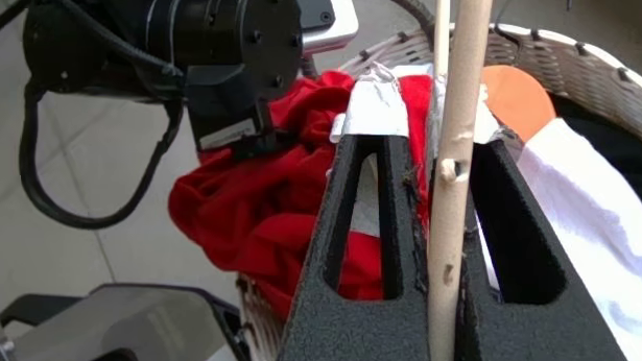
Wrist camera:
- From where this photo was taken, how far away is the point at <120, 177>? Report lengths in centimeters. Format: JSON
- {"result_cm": 113.7}
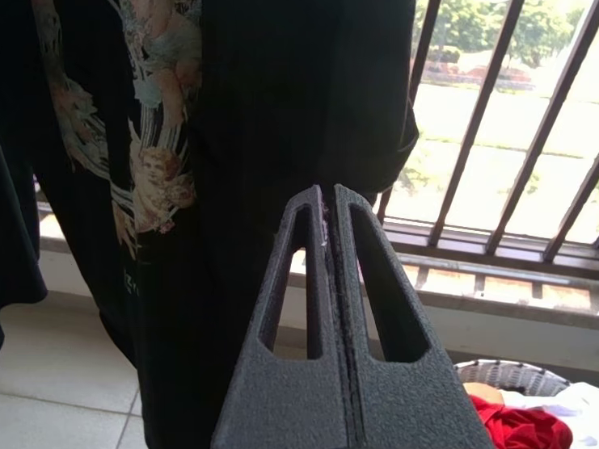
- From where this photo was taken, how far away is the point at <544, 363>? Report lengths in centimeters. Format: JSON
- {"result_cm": 128.5}
